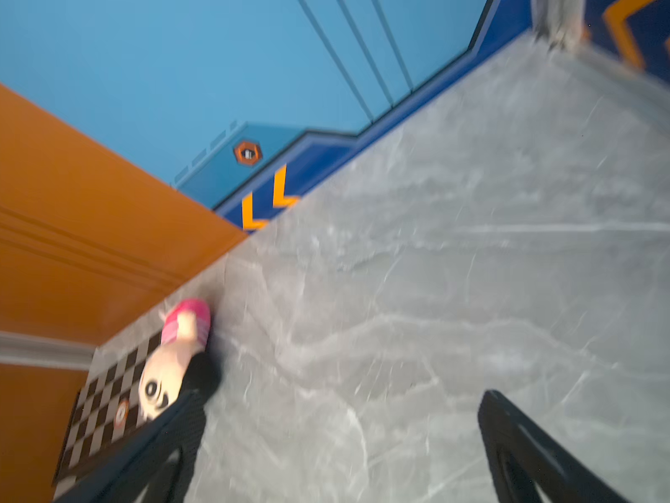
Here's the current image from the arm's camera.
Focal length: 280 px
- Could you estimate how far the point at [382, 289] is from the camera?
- 34.8 centimetres
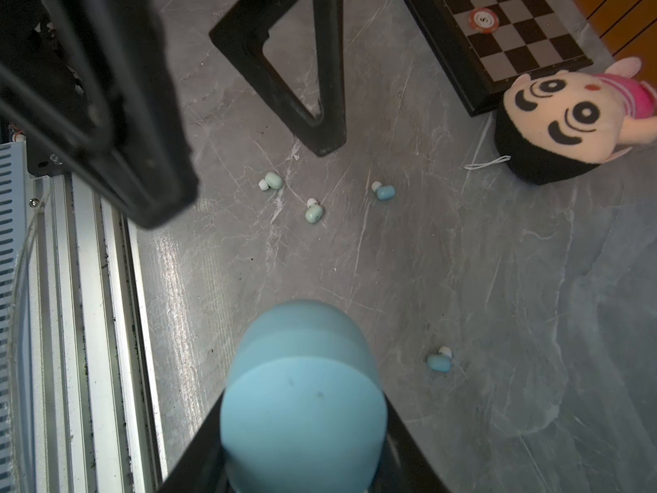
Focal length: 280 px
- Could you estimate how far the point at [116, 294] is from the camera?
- 27.0 centimetres
